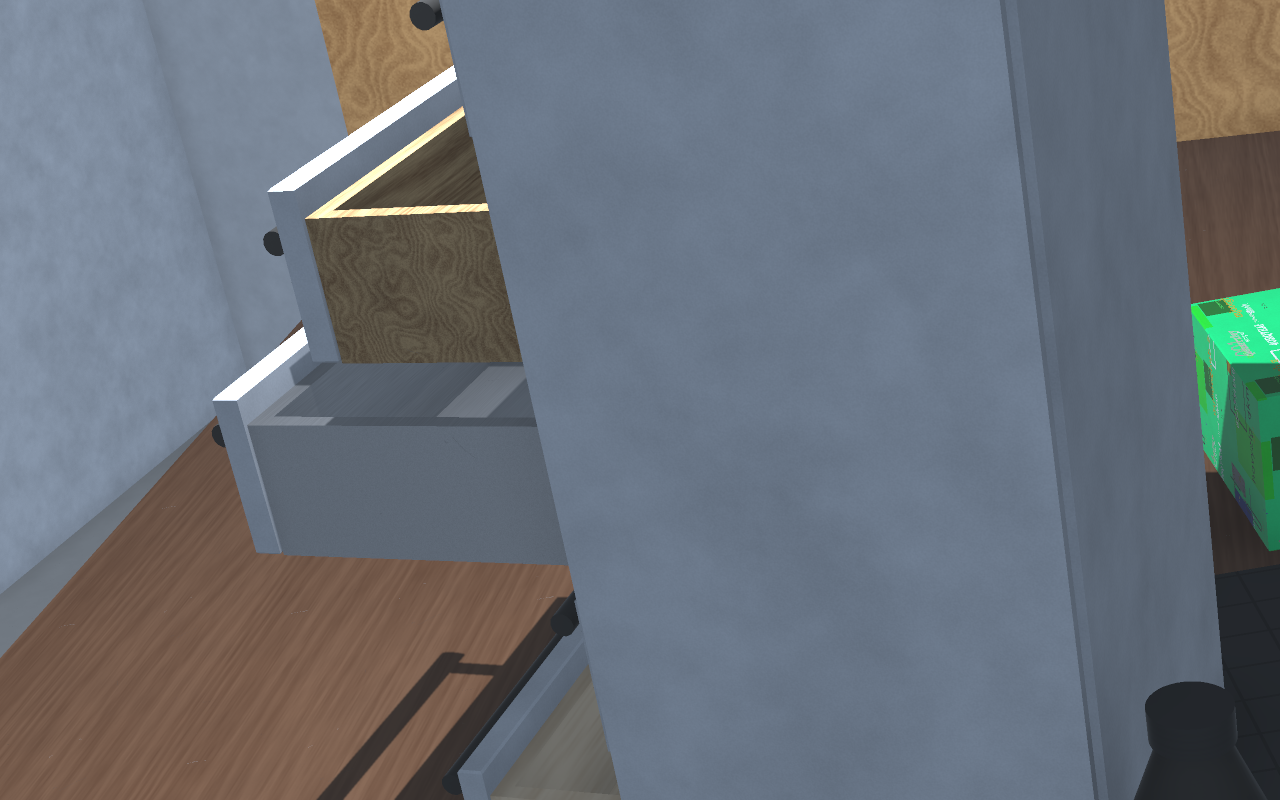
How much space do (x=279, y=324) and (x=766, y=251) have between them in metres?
3.56

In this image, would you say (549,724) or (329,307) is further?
(549,724)

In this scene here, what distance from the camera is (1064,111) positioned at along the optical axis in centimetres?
70.1

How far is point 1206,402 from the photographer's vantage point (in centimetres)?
119.4

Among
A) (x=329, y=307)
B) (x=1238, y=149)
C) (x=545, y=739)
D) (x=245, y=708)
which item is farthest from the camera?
(x=1238, y=149)

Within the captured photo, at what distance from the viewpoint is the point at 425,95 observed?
887 mm

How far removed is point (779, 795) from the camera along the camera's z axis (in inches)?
31.93

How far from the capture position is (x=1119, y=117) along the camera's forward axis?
2.554 ft

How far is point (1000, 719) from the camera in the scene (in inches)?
29.78

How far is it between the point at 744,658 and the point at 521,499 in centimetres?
10.8

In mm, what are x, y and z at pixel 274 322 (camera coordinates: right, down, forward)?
(-724, -153, 4184)

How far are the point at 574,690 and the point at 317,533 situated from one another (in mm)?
160

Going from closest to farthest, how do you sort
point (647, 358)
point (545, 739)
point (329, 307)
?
1. point (647, 358)
2. point (329, 307)
3. point (545, 739)

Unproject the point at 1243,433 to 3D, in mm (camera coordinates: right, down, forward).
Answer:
(319, 18, 1117)

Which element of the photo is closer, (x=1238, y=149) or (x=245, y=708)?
(x=245, y=708)

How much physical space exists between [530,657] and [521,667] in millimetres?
10

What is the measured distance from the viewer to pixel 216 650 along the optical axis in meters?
1.23

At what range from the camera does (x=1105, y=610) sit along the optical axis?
75.7 centimetres

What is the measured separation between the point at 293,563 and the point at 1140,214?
667 mm

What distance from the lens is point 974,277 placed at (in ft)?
2.25

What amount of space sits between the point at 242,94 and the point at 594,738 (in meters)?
3.17

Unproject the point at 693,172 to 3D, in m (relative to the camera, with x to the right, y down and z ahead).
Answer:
(0.018, -0.076, 0.707)
